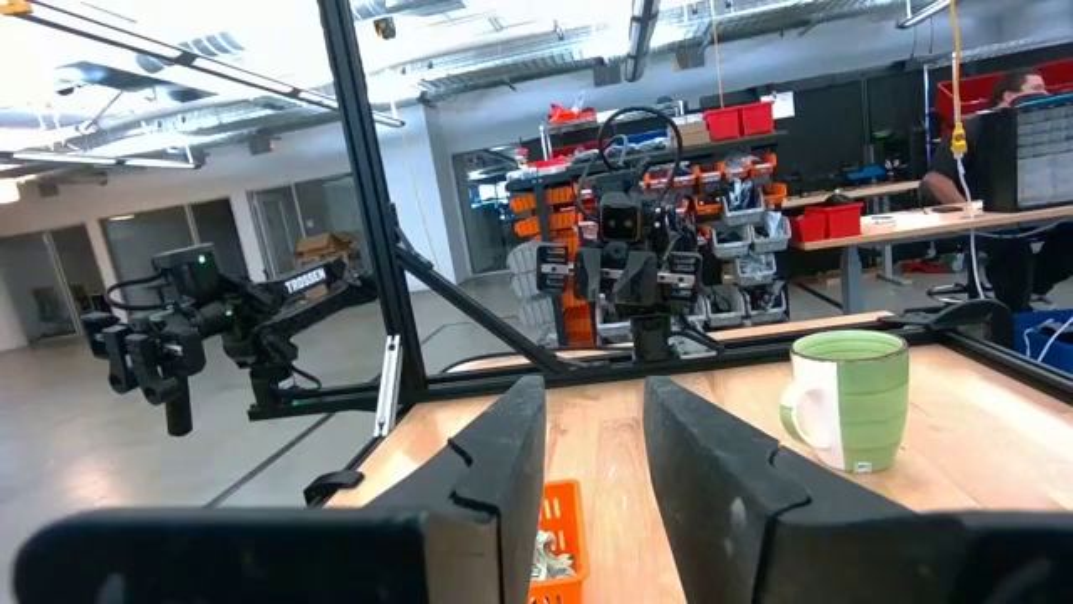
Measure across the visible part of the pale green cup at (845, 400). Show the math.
Physical size ≈ 9.4 cm
Edges: (784, 397), (906, 404)
Apparent size = √((906 − 784)² + (404 − 397)²) = 122 px
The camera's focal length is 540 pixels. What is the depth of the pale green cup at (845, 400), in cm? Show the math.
Distance from the camera = focal length × physical size / apparent size = 540 × 9.4 / 122 = 41.6 cm
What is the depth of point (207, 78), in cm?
401.3
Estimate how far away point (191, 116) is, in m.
4.58
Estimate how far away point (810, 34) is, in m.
4.42
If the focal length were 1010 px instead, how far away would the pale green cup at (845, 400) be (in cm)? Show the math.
Distance from the camera = focal length × physical size / apparent size = 1010 × 9.4 / 122 = 77.8 cm
